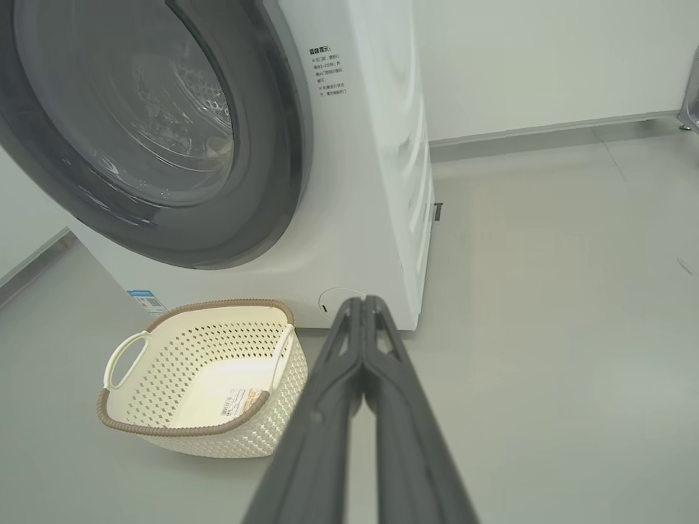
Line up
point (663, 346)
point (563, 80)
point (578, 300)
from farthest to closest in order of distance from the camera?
point (563, 80)
point (578, 300)
point (663, 346)

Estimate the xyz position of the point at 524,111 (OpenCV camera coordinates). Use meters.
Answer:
(0.447, -0.385, 0.895)

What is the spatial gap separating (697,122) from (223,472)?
1.210 metres

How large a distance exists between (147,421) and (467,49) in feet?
3.261

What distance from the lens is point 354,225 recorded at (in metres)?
0.472

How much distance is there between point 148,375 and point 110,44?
1.570 feet

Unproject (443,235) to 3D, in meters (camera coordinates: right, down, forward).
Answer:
(0.214, -0.060, 0.813)

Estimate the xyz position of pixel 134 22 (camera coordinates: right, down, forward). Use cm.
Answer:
(-23.4, -26.0, 38.8)

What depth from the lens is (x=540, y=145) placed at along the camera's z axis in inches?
39.52

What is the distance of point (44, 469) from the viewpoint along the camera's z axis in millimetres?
619

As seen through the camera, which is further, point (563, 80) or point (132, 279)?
point (563, 80)

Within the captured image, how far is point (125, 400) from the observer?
0.550 meters

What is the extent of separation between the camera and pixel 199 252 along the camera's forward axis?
0.532 metres

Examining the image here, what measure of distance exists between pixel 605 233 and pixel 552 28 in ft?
1.572

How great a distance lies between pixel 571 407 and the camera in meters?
0.463

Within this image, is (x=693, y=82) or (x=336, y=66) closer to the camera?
(x=336, y=66)

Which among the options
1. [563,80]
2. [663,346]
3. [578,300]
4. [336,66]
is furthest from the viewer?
[563,80]

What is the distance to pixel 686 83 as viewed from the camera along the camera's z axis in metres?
0.784

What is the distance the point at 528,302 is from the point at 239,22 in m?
0.576

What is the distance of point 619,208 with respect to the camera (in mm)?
725

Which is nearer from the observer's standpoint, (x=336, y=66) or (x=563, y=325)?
(x=336, y=66)

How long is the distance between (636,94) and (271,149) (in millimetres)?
933

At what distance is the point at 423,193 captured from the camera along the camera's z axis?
67.9cm
